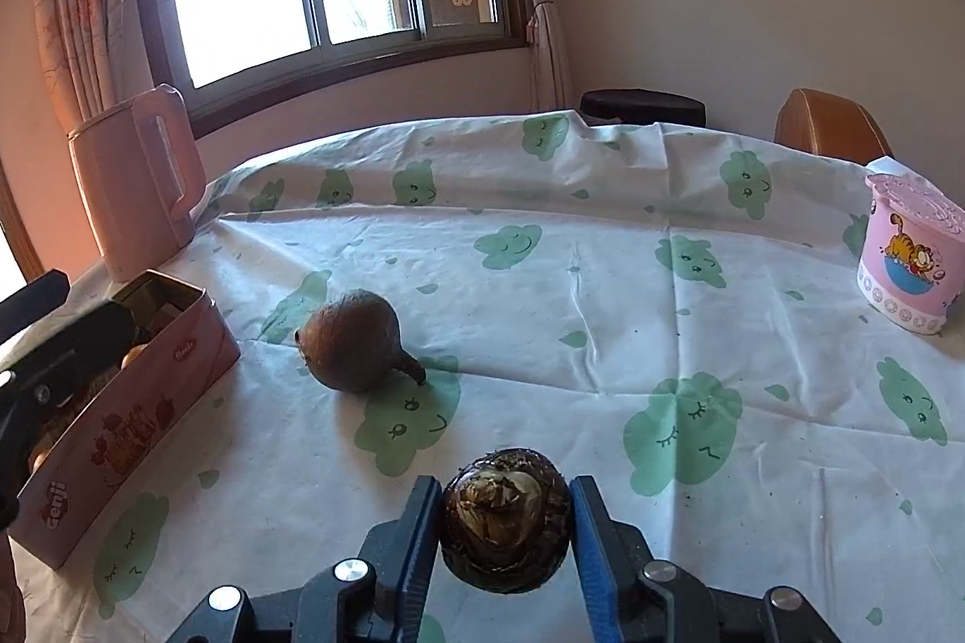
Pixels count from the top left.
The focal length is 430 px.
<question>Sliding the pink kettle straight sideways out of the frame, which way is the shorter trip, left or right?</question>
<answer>left</answer>
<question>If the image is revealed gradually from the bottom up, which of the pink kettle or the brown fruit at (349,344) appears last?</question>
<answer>the pink kettle</answer>
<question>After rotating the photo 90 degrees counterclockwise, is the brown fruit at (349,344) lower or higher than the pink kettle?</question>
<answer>higher</answer>
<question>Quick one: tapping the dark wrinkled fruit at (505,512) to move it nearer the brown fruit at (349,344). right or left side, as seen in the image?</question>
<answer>right</answer>
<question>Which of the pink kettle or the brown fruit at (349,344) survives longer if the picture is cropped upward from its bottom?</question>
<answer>the pink kettle</answer>
